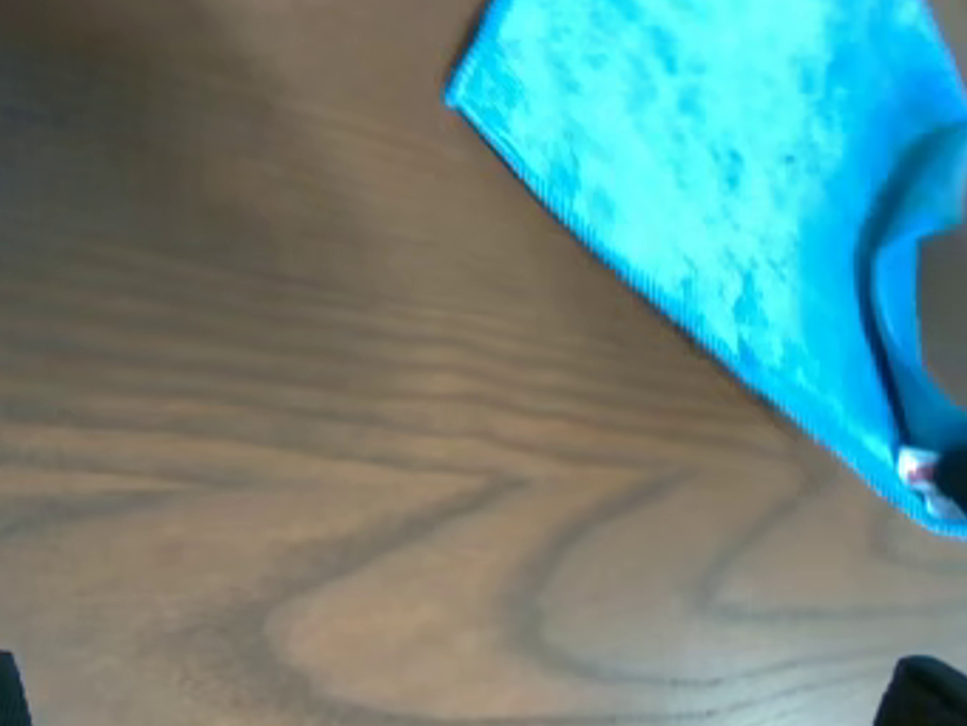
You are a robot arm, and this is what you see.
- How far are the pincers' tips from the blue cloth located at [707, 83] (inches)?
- 12.9 inches.
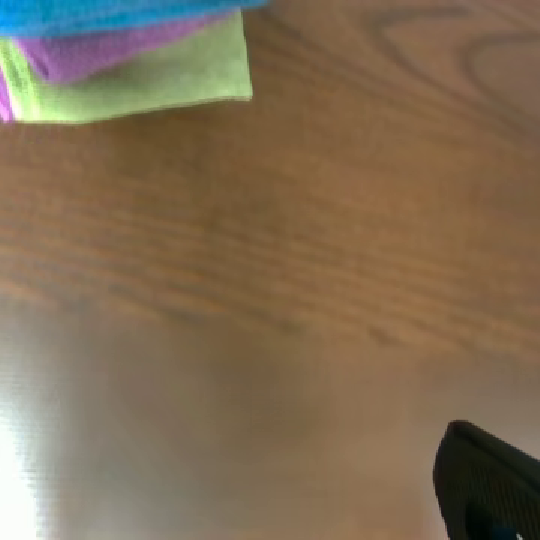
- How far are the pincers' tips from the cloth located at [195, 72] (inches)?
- 10.2 inches.
